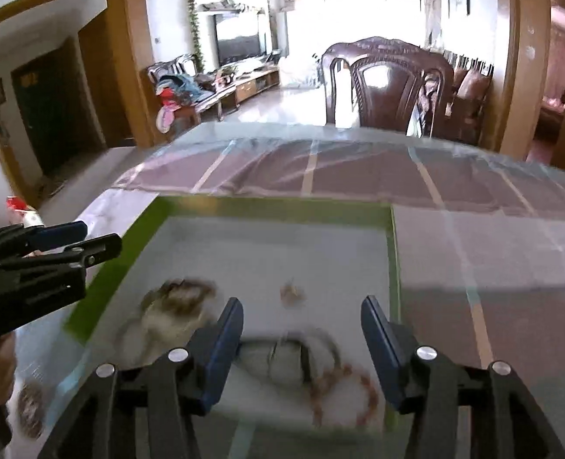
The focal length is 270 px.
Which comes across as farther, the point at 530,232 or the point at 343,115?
the point at 343,115

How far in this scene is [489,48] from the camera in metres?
1.488

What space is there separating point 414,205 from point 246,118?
3205mm

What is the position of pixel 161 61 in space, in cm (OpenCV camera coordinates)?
(-151.5, -202.3, 254.5)

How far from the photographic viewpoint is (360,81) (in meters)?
0.779

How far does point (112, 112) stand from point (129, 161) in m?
1.037

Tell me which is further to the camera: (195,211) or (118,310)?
(195,211)

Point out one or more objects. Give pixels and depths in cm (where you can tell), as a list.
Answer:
- red-beaded bracelet (347, 391)
- dark wooden chair (390, 83): 74.1 cm
- small earring (293, 294): 26.7 cm
- dark band (282, 357)

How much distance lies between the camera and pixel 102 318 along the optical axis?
0.224 meters

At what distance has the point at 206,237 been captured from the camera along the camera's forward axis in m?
0.334

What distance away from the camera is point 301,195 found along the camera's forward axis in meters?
0.403

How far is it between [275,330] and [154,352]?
12.6cm

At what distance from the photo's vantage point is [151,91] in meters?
2.595

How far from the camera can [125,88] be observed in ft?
8.181

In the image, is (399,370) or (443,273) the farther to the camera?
(443,273)

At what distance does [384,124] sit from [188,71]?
3.273 meters

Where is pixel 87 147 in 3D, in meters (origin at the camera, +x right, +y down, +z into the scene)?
(-3.257, -1.356, 3.421)

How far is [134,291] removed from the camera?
0.272 m
